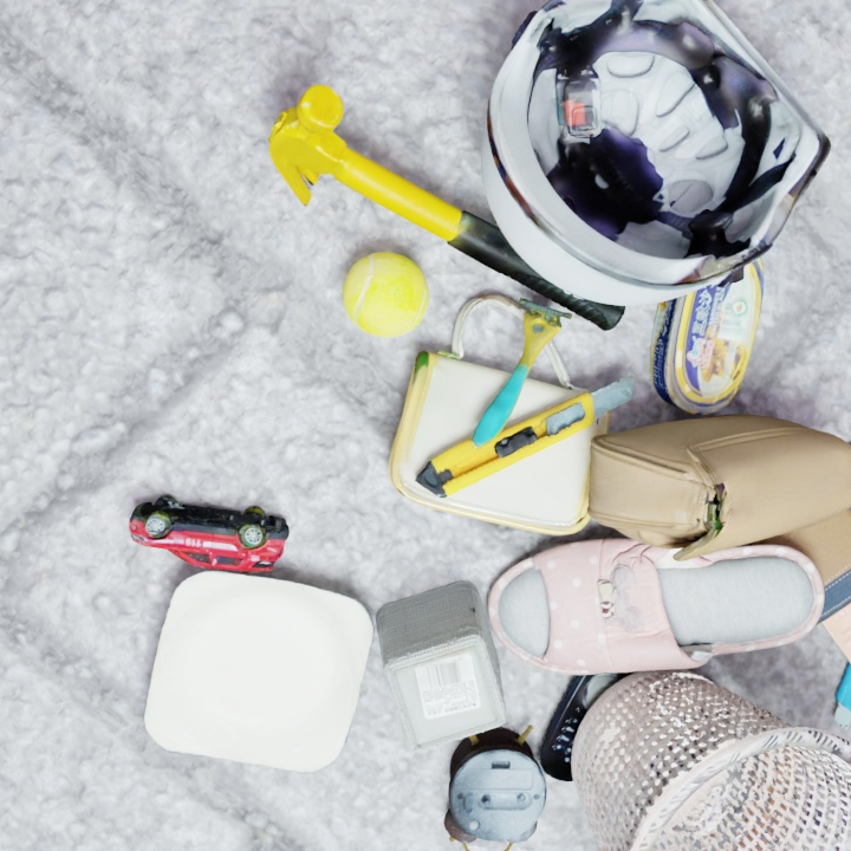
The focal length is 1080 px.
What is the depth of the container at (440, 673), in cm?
86.2
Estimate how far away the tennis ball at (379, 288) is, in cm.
82.9
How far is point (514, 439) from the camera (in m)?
0.827
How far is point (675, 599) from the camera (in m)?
0.854
